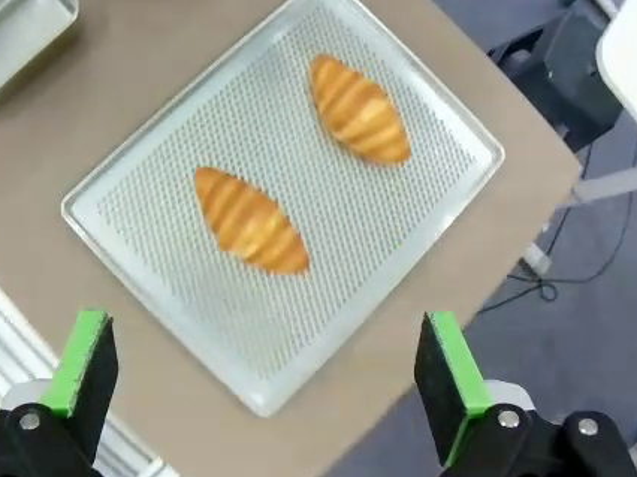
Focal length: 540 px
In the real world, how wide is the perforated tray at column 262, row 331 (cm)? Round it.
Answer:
about 41 cm
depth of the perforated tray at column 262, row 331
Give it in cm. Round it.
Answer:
about 54 cm
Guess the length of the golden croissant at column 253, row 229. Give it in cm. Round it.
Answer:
about 12 cm
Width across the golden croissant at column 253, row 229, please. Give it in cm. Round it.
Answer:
about 6 cm
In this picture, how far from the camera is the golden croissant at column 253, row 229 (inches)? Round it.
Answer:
about 20 in
